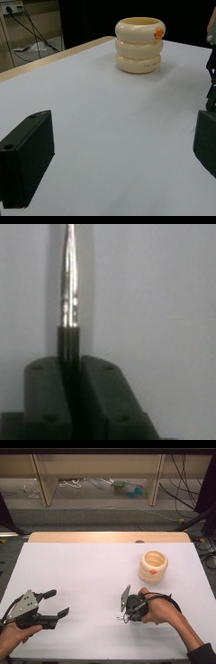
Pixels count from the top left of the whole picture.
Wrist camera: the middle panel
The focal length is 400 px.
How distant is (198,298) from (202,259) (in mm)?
11

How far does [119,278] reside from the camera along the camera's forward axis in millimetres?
122

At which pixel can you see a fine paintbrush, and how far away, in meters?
(69, 259), 0.118 meters

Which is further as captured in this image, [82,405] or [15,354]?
[15,354]

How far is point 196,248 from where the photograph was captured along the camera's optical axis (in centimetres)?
12.7

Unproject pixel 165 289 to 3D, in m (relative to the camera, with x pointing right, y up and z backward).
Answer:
(0.016, 0.012, -0.125)

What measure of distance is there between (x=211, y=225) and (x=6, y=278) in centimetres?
6.2

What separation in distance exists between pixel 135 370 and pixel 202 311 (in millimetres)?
26

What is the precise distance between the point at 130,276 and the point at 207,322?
27 millimetres

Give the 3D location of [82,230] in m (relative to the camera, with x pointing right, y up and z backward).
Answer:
(-0.008, 0.029, -0.119)

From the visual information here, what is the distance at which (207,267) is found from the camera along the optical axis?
128 mm

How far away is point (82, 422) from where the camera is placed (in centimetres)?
9.2

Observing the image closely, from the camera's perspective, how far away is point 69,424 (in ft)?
0.254

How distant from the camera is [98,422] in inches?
3.22

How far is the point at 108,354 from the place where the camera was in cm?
11.9

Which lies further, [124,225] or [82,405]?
[124,225]

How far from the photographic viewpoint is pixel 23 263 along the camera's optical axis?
0.116 meters
